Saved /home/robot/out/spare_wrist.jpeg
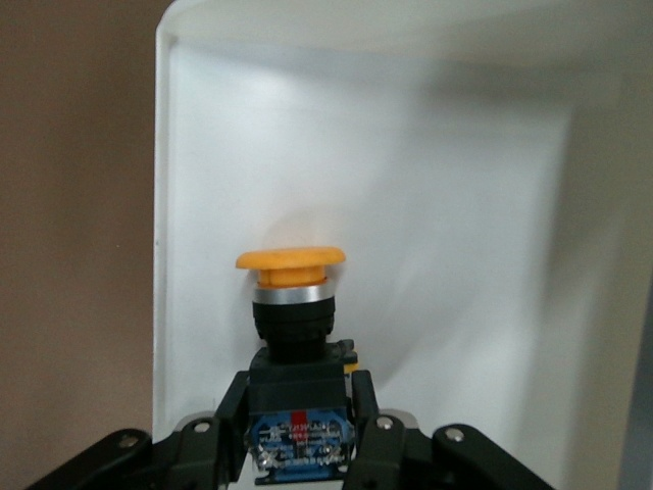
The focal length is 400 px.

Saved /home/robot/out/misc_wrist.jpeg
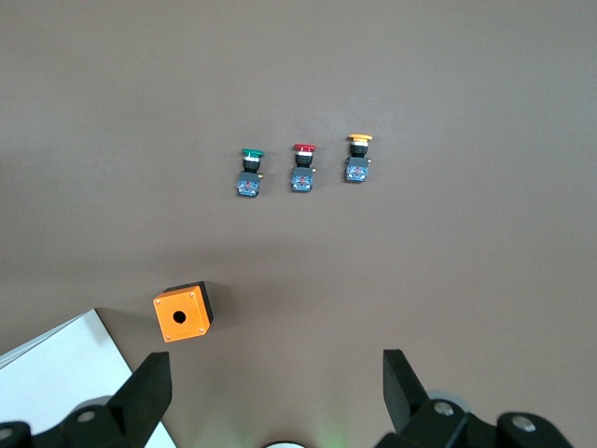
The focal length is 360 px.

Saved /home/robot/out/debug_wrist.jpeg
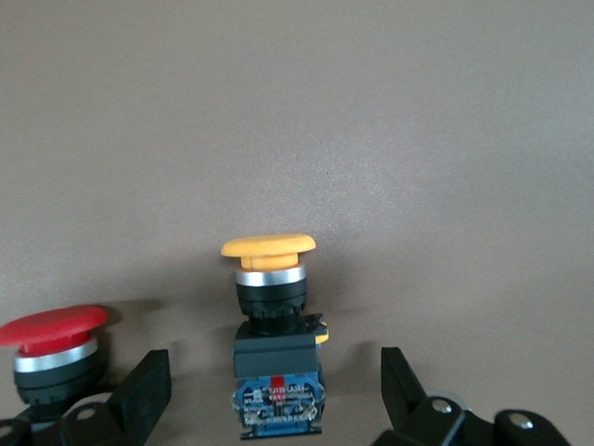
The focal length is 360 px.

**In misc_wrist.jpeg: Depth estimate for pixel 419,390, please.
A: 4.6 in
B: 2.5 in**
A

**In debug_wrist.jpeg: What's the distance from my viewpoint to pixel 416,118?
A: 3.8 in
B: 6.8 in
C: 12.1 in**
B

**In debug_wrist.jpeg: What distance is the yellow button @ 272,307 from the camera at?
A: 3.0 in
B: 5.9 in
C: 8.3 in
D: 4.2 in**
B

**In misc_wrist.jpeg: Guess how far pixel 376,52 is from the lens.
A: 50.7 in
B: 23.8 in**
B

